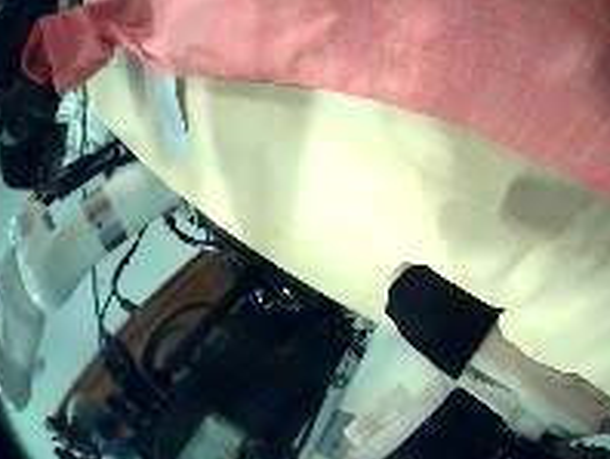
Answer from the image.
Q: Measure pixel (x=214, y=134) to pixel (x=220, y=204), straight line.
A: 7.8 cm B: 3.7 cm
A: A
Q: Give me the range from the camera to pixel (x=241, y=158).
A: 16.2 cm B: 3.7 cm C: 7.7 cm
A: A
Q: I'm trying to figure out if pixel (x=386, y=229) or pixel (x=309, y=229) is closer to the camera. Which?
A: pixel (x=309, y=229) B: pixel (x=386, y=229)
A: B
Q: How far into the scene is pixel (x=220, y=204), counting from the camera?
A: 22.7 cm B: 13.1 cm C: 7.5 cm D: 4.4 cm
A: A
